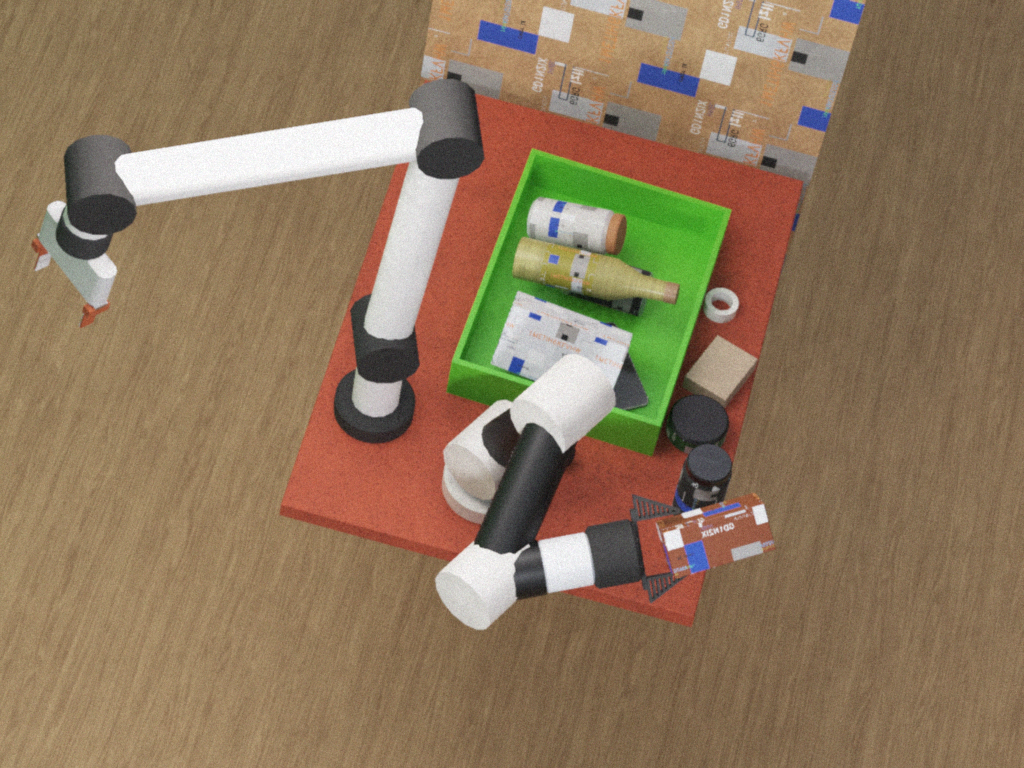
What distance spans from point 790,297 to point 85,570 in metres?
1.36

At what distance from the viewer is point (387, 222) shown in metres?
5.09

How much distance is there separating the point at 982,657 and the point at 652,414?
115.6cm

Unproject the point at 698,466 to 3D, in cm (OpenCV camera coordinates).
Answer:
(25.1, 11.1, 476.2)

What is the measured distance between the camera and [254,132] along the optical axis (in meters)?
6.30

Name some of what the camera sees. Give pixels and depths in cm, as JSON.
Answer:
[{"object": "bottle", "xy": [587, 273], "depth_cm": 493.4}]

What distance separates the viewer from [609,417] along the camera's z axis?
4.87 m

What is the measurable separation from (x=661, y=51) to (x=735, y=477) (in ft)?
3.65

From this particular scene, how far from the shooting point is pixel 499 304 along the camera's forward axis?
5.03m

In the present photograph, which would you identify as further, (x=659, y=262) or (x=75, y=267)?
(x=659, y=262)

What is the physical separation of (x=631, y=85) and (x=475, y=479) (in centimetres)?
74.8

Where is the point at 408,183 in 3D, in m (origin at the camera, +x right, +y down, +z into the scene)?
(-0.130, -0.253, 4.464)

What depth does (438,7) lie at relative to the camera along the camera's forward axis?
16.894 feet

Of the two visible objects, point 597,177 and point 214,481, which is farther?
point 214,481

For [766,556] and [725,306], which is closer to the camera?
[725,306]

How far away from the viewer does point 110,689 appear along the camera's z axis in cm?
563.2

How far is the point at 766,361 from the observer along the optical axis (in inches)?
242.16

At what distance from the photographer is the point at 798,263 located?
628.1 centimetres
